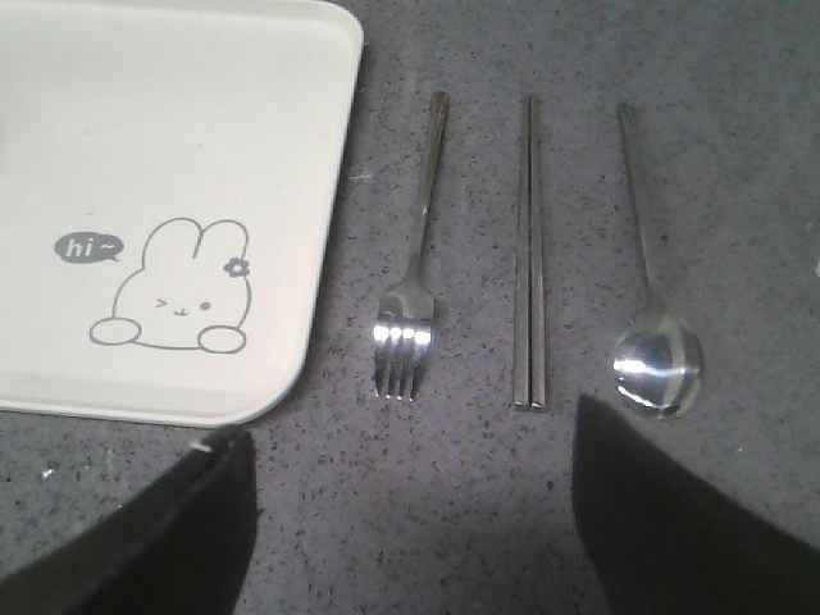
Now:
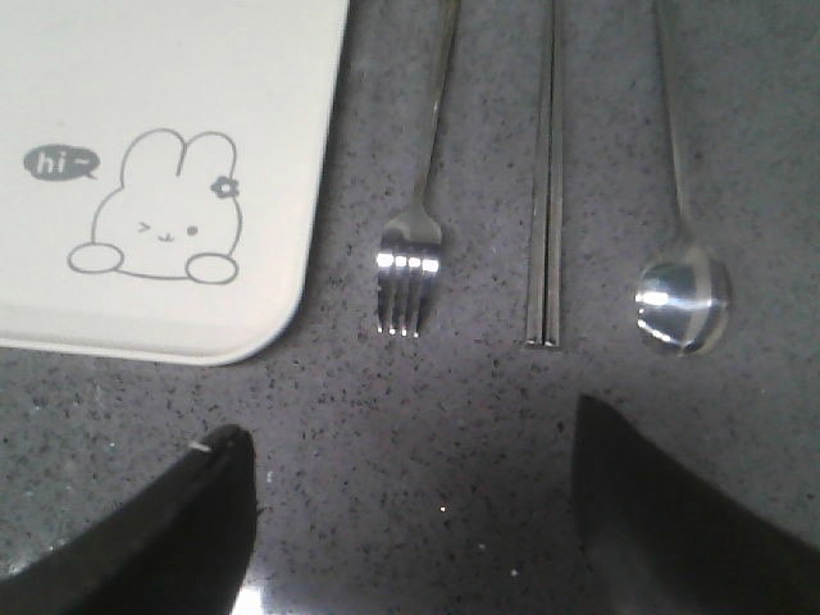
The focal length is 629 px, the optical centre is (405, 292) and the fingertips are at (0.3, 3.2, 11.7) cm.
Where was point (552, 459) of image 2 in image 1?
[543, 516]
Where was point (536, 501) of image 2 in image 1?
[529, 559]
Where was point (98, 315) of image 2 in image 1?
[114, 383]
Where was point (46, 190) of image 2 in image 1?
[73, 271]
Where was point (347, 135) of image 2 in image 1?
[348, 221]
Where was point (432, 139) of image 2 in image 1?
[424, 223]
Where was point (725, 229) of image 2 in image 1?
[693, 302]
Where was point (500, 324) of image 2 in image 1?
[489, 388]
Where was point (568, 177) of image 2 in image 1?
[547, 256]
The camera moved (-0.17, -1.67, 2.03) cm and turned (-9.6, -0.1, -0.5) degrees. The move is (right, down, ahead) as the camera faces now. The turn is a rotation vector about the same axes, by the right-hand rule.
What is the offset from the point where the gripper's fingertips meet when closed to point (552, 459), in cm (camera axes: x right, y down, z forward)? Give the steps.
Same point in image 1: (543, 516)
Lens distortion: small
Without the rotation = (543, 516) rotated by (9.6, 0.1, 0.5) degrees = (537, 404)
Shift in y = 404 - 459 = -55 px
Pixels from centre = 404 - 292 = 112 px
Depth = (focal length * move down - pixels from centre * move ahead) / shift = (629 * (-1.67) - 112 * 2.03) / (-55) = (-1050.43 - 227.36) / (-55) = -1277.79 / (-55) = 23.2 cm
Right of the camera = (x - centre x) * depth / focal length = (552 - 405) * 23.2 / 629 = 5.4 cm
Down from the camera = (y - centre y) * depth / focal length = (459 - 292) * 23.2 / 629 = 6.2 cm
Offset = (right, down, depth) - fingertips = (5.4, 6.2, 23.2) - (0.3, 3.2, 11.7) = (5.1, 3.0, 11.5) cm
Between the fingers? no
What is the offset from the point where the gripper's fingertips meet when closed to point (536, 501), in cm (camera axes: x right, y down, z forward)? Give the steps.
Same point in image 1: (529, 559)
Lens distortion: small
Without the rotation = (529, 559) rotated by (9.6, 0.1, 0.5) degrees = (522, 443)
Shift in y = 443 - 501 = -58 px
Pixels from centre = 443 - 292 = 151 px
Depth = (focal length * move down - pixels from centre * move ahead) / shift = (629 * (-1.67) - 151 * 2.03) / (-58) = (-1050.43 - 306.53) / (-58) = -1356.96 / (-58) = 23.4 cm
Right of the camera = (x - centre x) * depth / focal length = (536 - 405) * 23.4 / 629 = 4.9 cm
Down from the camera = (y - centre y) * depth / focal length = (501 - 292) * 23.4 / 629 = 7.8 cm
Offset = (right, down, depth) - fingertips = (4.9, 7.8, 23.4) - (0.3, 3.2, 11.7) = (4.6, 4.6, 11.7) cm
Between the fingers? no
